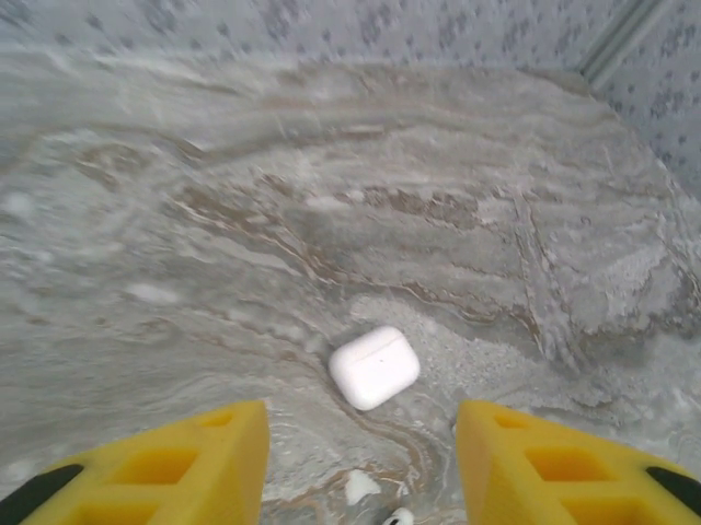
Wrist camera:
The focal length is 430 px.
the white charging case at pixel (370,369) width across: 5.6 centimeters
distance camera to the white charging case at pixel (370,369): 27.8 centimeters
